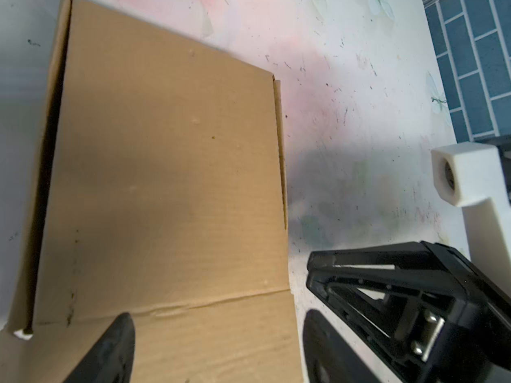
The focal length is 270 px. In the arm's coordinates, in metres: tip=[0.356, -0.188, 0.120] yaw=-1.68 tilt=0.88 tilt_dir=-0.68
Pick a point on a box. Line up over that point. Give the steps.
Box: at (155, 231)
Where the gripper would land: (158, 298)
Error right in the picture: about -0.002 m
Error up in the picture: about 0.030 m
Picture right, in the arm's axes = (cos(yaw), sin(yaw)) = (cos(-1.68), sin(-1.68)) = (-0.109, -0.994)
Picture up, in the arm's axes = (-sin(yaw), cos(yaw)) = (0.994, -0.109)
Move = error right * picture right + error up * picture up = -0.002 * (-0.109, -0.994) + 0.030 * (0.994, -0.109) = (0.030, -0.001) m
Target = tip + move = (0.356, -0.188) + (0.030, -0.001) = (0.386, -0.189) m
Distance to move = sqrt(0.030^2 + (-0.001)^2) = 0.030 m
Lined up before moving (within 0.02 m)? 0.030 >= 0.02, so no
